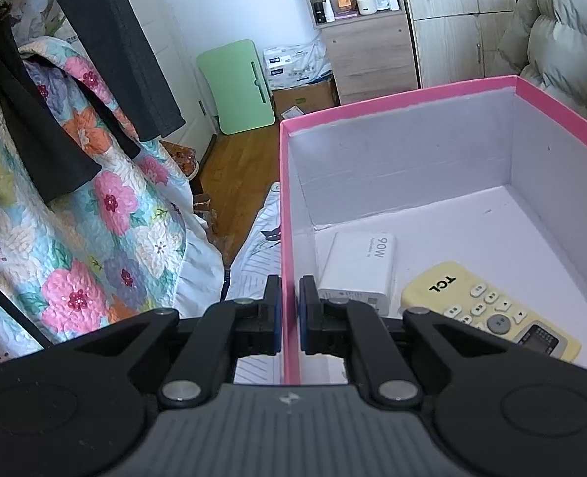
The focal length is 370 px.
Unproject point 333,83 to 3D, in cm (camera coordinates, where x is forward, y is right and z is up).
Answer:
(193.7, 23.2, 86.8)

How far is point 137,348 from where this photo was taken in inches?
2.89

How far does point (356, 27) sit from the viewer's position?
1.599 meters

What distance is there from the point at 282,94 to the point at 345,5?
643 mm

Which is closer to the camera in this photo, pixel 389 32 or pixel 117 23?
pixel 117 23

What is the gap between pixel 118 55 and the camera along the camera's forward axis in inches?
26.80

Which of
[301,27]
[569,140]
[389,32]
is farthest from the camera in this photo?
[301,27]

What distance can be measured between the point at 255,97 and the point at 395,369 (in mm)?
2313

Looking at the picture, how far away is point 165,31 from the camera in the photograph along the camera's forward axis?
1.775 m

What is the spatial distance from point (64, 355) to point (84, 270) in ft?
2.277

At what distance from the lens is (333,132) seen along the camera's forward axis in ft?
0.877

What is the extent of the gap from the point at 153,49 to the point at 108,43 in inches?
46.88

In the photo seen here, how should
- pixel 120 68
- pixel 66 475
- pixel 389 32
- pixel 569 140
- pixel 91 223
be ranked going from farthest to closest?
pixel 389 32 > pixel 91 223 > pixel 120 68 > pixel 569 140 > pixel 66 475

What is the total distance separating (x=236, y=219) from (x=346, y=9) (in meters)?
1.226

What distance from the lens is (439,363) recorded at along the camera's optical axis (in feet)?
0.229

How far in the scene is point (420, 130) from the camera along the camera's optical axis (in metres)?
0.266

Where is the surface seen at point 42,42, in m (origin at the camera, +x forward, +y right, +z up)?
(0.626, -0.595, 0.444)

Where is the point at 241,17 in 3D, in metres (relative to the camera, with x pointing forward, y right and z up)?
(1.870, -0.307, 1.288)

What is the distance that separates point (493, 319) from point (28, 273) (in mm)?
696

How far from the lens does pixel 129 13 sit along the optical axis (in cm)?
64.2

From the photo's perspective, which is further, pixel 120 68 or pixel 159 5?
pixel 159 5

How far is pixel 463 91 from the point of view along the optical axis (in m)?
0.246

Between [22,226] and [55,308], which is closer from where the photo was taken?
[22,226]
